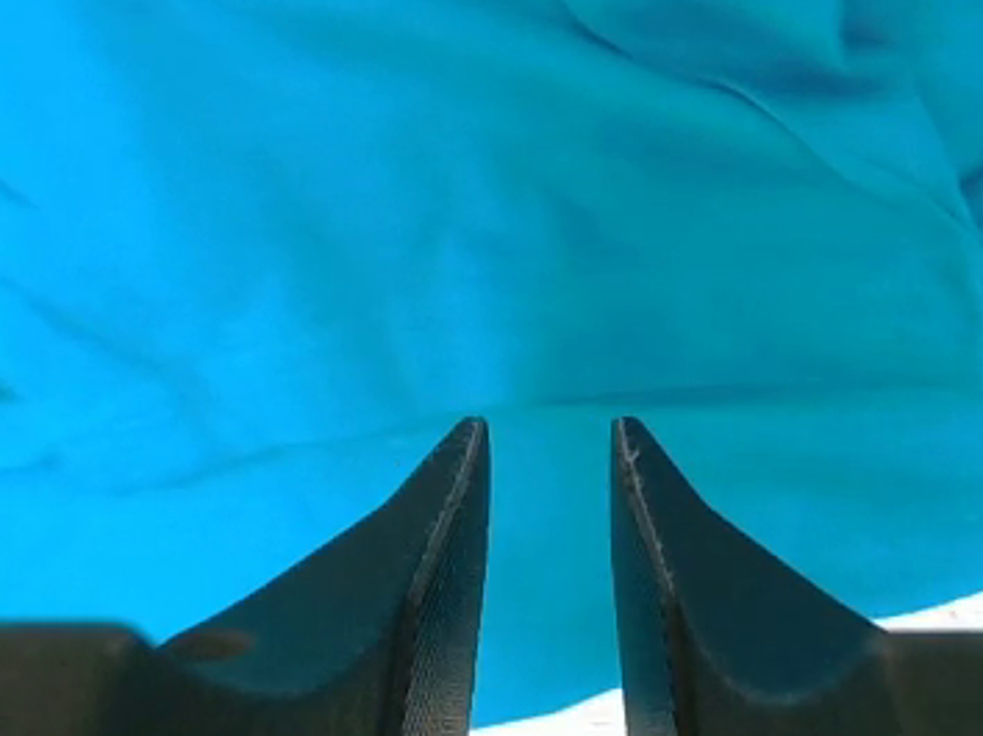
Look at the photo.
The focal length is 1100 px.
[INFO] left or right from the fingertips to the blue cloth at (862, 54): right
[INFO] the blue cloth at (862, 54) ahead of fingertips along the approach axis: 5 centimeters
